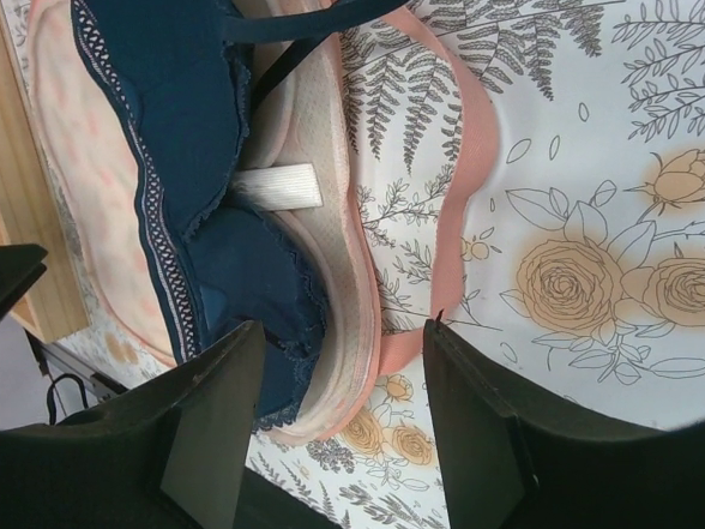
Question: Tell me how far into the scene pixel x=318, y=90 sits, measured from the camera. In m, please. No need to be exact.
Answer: 0.21 meters

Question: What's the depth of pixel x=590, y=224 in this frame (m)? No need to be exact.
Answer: 0.18 meters

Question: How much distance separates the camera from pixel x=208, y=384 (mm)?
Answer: 91 millimeters

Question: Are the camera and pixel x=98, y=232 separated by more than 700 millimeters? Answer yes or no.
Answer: No

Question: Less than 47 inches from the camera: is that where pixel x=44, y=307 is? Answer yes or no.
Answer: Yes

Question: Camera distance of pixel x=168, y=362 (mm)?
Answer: 445 millimeters

